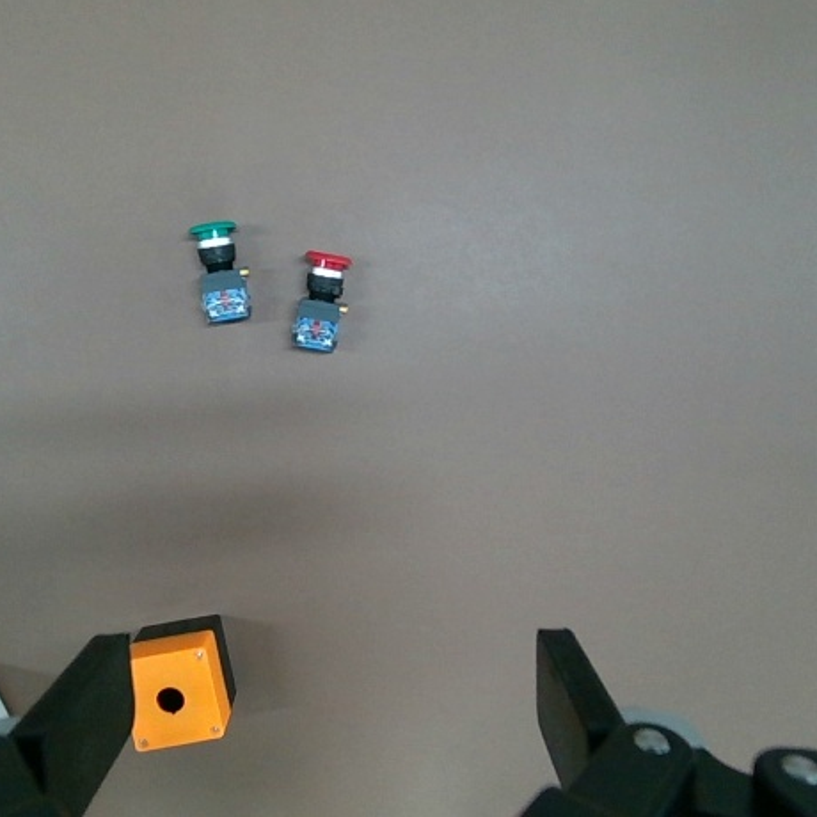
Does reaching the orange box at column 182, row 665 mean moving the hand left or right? Pretty sure it's left.
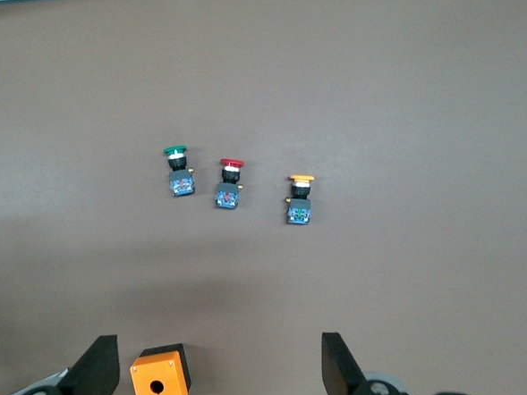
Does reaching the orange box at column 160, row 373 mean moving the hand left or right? Pretty sure it's left.
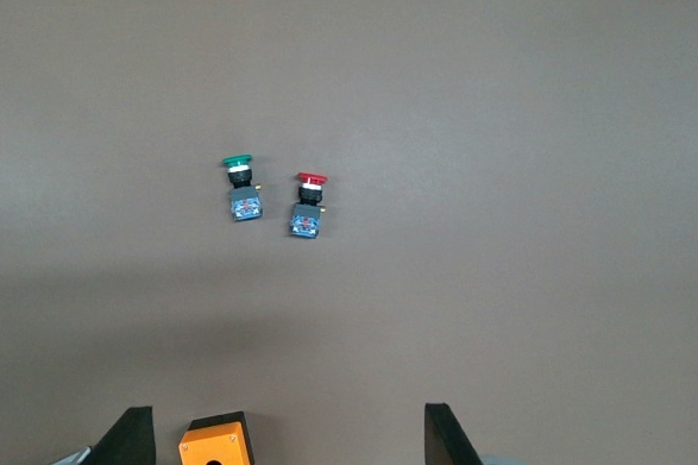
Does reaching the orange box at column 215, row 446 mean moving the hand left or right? Pretty sure it's left.
